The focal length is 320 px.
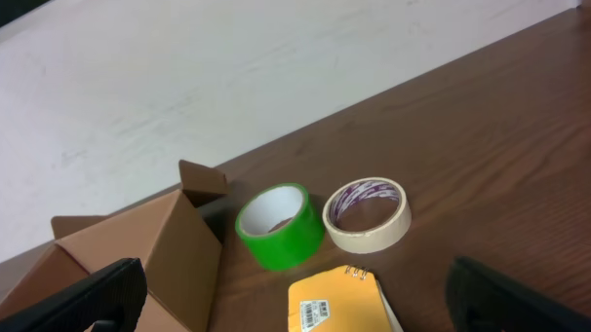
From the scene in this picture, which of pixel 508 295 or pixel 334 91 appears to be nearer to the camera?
pixel 508 295

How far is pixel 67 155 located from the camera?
23.54 inches

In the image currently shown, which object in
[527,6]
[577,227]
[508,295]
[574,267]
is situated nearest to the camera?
[508,295]

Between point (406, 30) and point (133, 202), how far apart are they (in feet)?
2.087

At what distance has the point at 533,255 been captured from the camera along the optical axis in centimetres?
24.3

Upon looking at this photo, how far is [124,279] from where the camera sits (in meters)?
0.086

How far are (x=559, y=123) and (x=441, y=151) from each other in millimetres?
123

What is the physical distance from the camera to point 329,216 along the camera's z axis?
346 mm

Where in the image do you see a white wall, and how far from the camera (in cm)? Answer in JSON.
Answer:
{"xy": [227, 70], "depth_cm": 55.6}

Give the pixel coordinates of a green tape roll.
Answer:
[280, 225]

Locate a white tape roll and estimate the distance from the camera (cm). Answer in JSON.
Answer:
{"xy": [368, 214], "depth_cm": 35.3}

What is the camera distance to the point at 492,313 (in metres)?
0.074

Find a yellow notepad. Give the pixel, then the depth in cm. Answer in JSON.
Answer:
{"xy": [339, 306], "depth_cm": 25.5}

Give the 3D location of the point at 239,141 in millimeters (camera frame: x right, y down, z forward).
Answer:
(-111, -48, 624)

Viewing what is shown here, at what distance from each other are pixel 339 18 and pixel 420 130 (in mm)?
243

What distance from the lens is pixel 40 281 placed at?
354 mm

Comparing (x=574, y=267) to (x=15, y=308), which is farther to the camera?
(x=15, y=308)

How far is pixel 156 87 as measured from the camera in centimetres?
55.4

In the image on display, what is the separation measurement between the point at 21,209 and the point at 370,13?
78.6 cm

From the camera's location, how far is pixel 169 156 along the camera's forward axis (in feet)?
2.042

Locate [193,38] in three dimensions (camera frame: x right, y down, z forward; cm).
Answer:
(-17.0, -21.3, 52.4)
